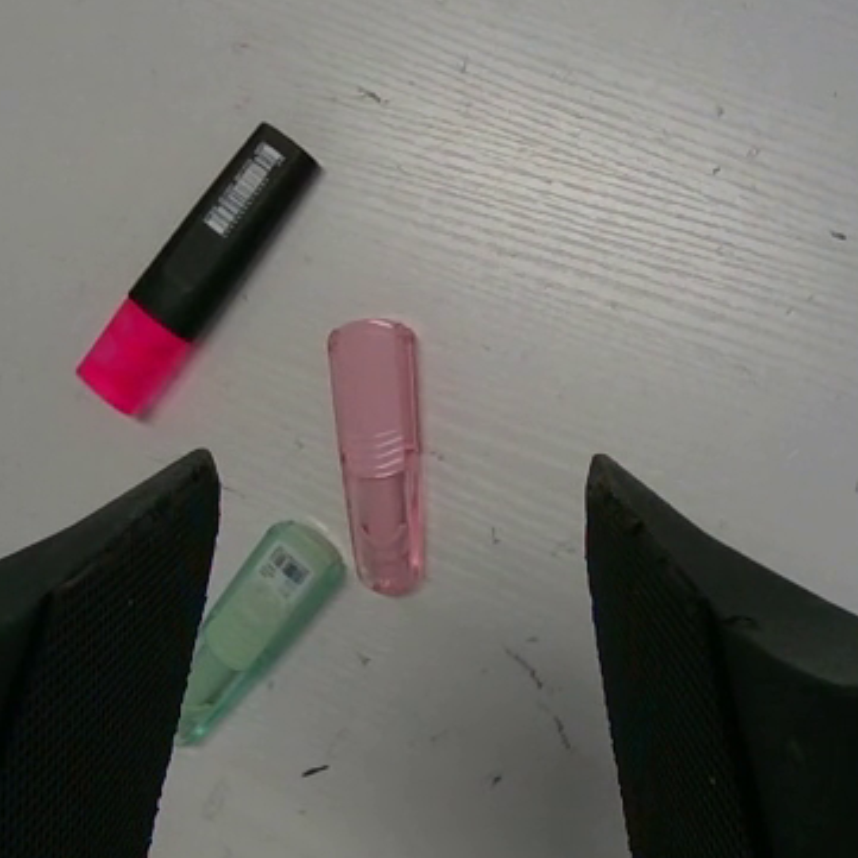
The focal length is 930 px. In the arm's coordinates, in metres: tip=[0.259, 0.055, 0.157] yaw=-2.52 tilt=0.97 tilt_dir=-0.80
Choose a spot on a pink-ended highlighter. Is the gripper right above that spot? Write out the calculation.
Pink-ended highlighter: at (139, 355)
Where the gripper would land: (511, 455)
Gap right in the image: about -0.120 m
Gap up in the image: about 0.030 m
Image right, in the arm's axes = (cos(yaw), sin(yaw)) = (cos(-2.52), sin(-2.52)) = (-0.813, -0.582)
Image up, in the arm's axes = (-sin(yaw), cos(yaw)) = (0.582, -0.813)
Move = gap right * image right + gap up * image up = -0.120 * (-0.813, -0.582) + 0.030 * (0.582, -0.813) = (0.115, 0.045) m
New position = tip + move = (0.259, 0.055) + (0.115, 0.045) = (0.374, 0.100) m
Distance to move = sqrt(0.115^2 + 0.045^2) = 0.123 m
Lined up (within 0.02 m)? 0.123 >= 0.02, so no
